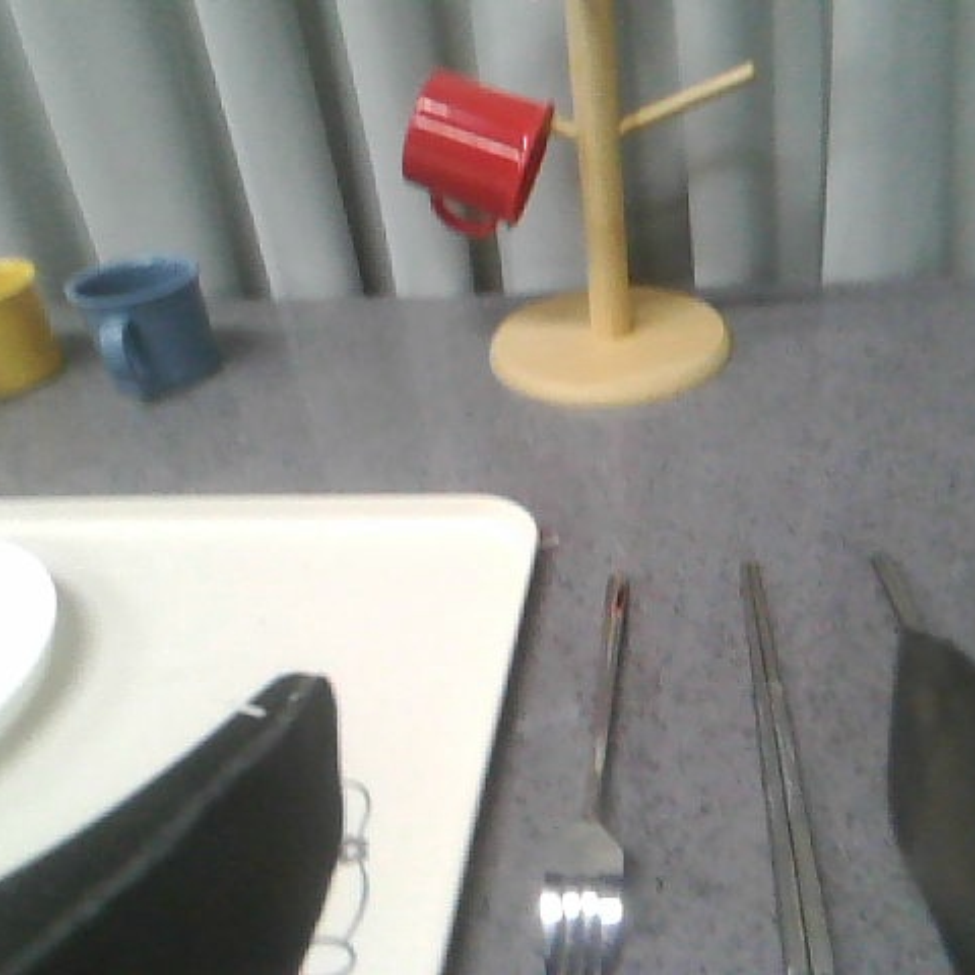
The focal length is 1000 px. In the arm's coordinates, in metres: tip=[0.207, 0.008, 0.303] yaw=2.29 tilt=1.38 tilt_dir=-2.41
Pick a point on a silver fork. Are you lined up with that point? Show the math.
Silver fork: at (581, 894)
Spot straight below the gripper: below the image
Gap right in the image ≈ -0.032 m
Gap up in the image ≈ 0.113 m
Image right, in the arm's axes = (cos(yaw), sin(yaw)) = (cos(2.29), sin(2.29)) = (-0.659, 0.752)
Image up, in the arm's axes = (-sin(yaw), cos(yaw)) = (-0.752, -0.659)
Move = gap right × image right + gap up × image up = -0.032 × (-0.659, 0.752) + 0.113 × (-0.752, -0.659) = (-0.064, -0.099) m
New position = tip + move = (0.207, 0.008) + (-0.064, -0.099) = (0.143, -0.091) m
Distance to move = √((-0.064)² + (-0.099)²) = 0.118 m
Lined up (within 0.02 m)? 0.118 ≥ 0.02, so no
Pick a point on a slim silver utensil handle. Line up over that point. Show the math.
Slim silver utensil handle: at (618, 588)
Spot straight below the gripper: below the image
Gap right in the image ≈ -0.016 m
Gap up in the image ≈ 0.253 m
Image right, in the arm's axes = (cos(yaw), sin(yaw)) = (cos(2.29), sin(2.29)) = (-0.659, 0.752)
Image up, in the arm's axes = (-sin(yaw), cos(yaw)) = (-0.752, -0.659)
Move = gap right × image right + gap up × image up = -0.016 × (-0.659, 0.752) + 0.253 × (-0.752, -0.659) = (-0.180, -0.179) m
New position = tip + move = (0.207, 0.008) + (-0.180, -0.179) = (0.027, -0.171) m
Distance to move = √((-0.180)² + (-0.179)²) = 0.254 m
Lined up already (within 0.02 m)? 0.254 ≥ 0.02, so no
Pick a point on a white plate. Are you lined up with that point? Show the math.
White plate: at (5, 583)
Spot straight below the gripper: below the image
Gap right in the image ≈ -0.280 m
Gap up in the image ≈ 0.262 m
Image right, in the arm's axes = (cos(yaw), sin(yaw)) = (cos(2.29), sin(2.29)) = (-0.659, 0.752)
Image up, in the arm's axes = (-sin(yaw), cos(yaw)) = (-0.752, -0.659)
Move = gap right × image right + gap up × image up = -0.280 × (-0.659, 0.752) + 0.262 × (-0.752, -0.659) = (-0.013, -0.383) m
New position = tip + move = (0.207, 0.008) + (-0.013, -0.383) = (0.194, -0.375) m
Distance to move = √((-0.013)² + (-0.383)²) = 0.383 m
Lined up (within 0.02 m)? 0.383 ≥ 0.02, so no
